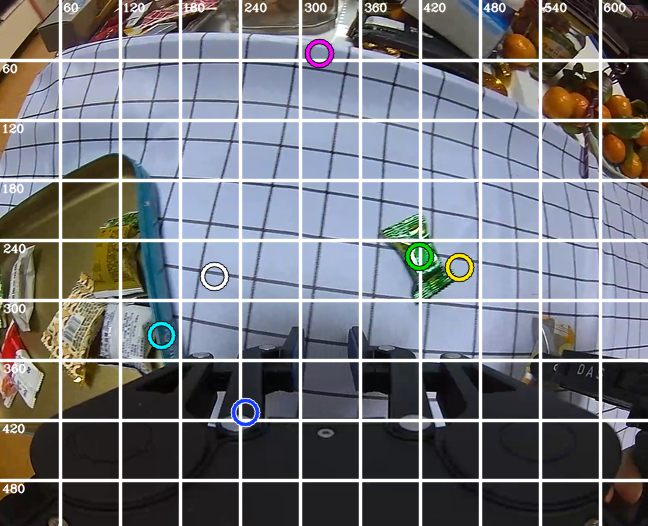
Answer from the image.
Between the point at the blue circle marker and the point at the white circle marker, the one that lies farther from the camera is the point at the white circle marker.
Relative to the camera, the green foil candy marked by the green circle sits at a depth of eight inches.
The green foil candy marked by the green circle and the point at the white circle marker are six inches apart.
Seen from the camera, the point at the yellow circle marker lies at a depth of eight inches.
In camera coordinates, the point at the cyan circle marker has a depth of six inches.
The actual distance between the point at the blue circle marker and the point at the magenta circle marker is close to ten inches.
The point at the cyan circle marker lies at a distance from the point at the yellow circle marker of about eight inches.
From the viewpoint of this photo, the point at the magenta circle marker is eight inches away.
